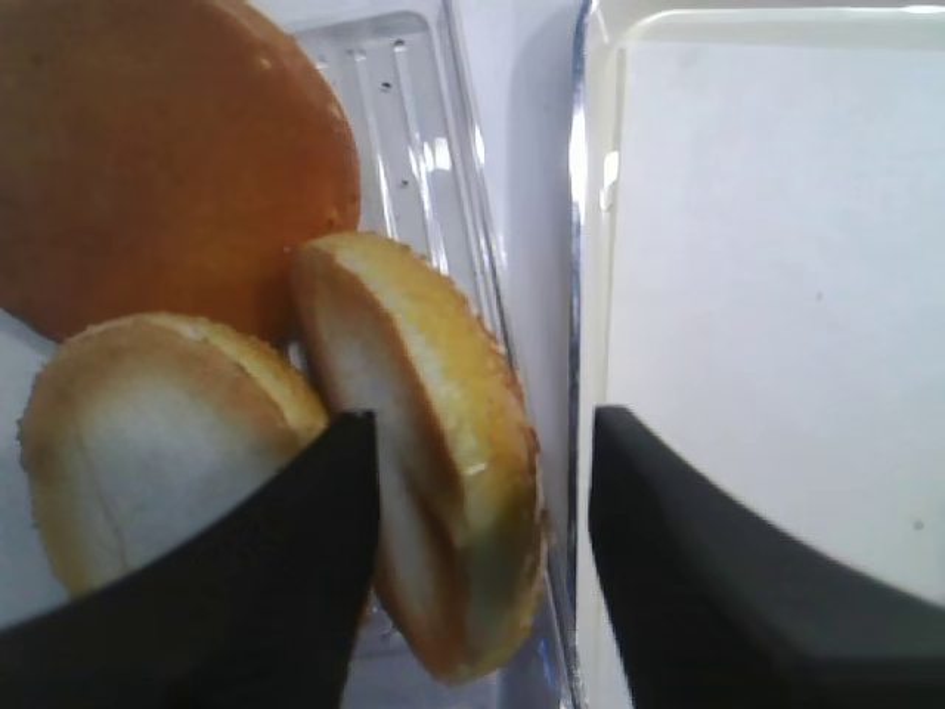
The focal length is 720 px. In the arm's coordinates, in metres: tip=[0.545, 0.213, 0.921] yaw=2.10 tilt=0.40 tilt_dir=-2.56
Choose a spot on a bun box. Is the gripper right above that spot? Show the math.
Bun box: at (400, 87)
Spot straight below the gripper: (480, 487)
Gap right in the picture ≈ -0.022 m
Gap up in the picture ≈ 0.096 m
Picture right, in the arm's axes = (cos(yaw), sin(yaw)) = (cos(2.10), sin(2.10)) = (-0.505, 0.863)
Picture up, in the arm's axes = (-sin(yaw), cos(yaw)) = (-0.863, -0.505)
Move = gap right * picture right + gap up * picture up = -0.022 * (-0.505, 0.863) + 0.096 * (-0.863, -0.505) = (-0.072, -0.067) m
Goal = tip + move = (0.545, 0.213) + (-0.072, -0.067) = (0.473, 0.146) m
Length of the move = sqrt((-0.072)^2 + (-0.067)^2) = 0.098 m
Lined up (within 0.02 m)? 0.098 >= 0.02, so no
